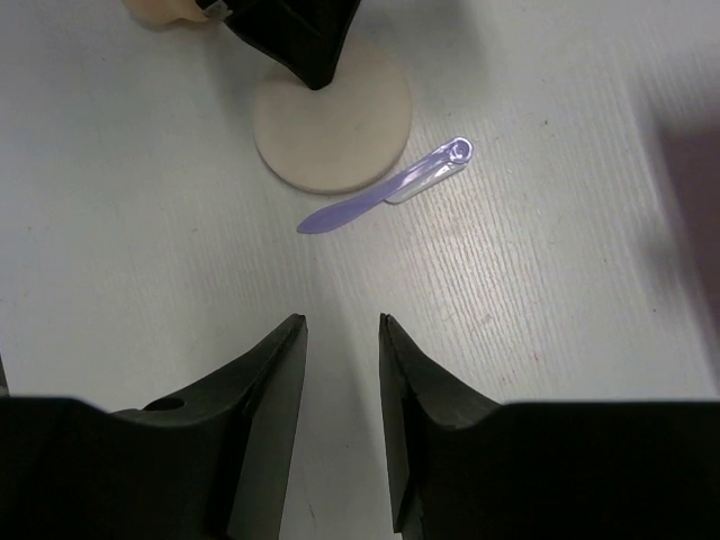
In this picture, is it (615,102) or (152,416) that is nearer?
(152,416)

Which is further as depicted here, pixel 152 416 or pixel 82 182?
pixel 82 182

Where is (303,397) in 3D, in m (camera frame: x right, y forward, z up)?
(-0.032, 0.245, -0.067)

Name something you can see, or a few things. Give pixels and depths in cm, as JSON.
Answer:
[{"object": "round cream puff", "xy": [332, 129], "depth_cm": 24.8}, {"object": "thin purple stick", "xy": [388, 186], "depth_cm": 24.5}]

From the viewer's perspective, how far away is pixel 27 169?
0.864ft

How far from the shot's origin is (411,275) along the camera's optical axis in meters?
0.244

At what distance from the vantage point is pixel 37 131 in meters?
0.264

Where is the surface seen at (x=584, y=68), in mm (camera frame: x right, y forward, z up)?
(125, 242, 116)

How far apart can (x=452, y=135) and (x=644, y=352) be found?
0.157 m

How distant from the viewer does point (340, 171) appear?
9.66 inches

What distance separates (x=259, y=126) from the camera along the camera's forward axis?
0.249 meters

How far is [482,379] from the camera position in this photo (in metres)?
0.239

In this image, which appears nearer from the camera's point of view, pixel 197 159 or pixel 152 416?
pixel 152 416

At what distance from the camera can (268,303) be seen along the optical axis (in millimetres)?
249

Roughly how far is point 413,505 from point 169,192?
0.776ft

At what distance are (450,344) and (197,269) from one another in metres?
0.149

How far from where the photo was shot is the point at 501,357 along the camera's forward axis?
23.9 centimetres
